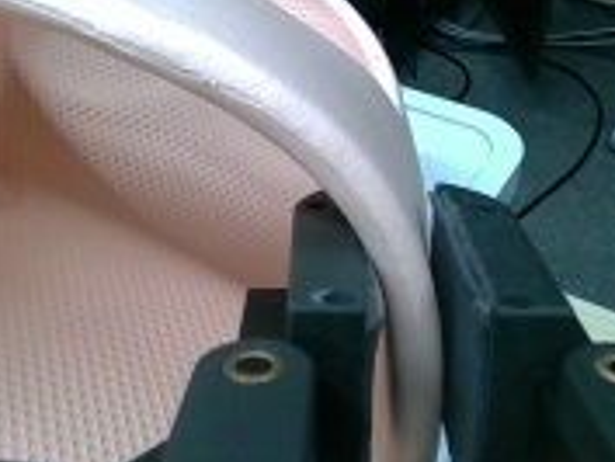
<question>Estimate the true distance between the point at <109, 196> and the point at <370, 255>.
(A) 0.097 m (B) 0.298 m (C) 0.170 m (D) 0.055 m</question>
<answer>(A) 0.097 m</answer>
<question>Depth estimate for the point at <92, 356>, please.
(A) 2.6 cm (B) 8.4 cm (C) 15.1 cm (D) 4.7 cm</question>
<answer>(C) 15.1 cm</answer>
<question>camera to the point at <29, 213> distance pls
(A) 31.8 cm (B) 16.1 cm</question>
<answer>(B) 16.1 cm</answer>
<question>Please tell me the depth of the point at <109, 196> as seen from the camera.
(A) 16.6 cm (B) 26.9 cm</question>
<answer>(A) 16.6 cm</answer>
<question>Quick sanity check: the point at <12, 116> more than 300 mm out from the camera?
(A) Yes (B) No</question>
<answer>(B) No</answer>
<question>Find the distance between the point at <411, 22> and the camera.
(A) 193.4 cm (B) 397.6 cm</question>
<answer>(A) 193.4 cm</answer>
